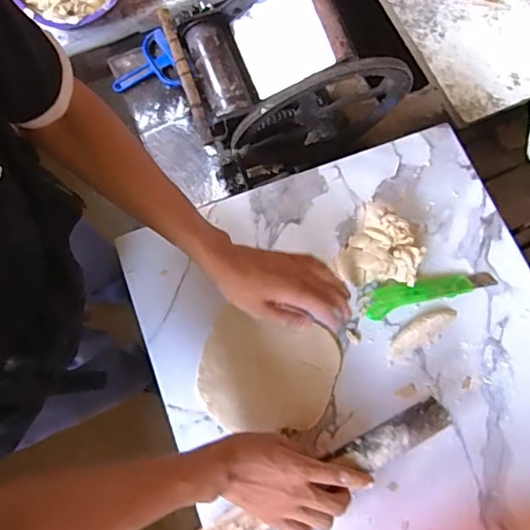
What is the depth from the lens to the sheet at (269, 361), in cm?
60.9
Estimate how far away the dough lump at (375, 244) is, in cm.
63.2
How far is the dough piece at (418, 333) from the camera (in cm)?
62.2
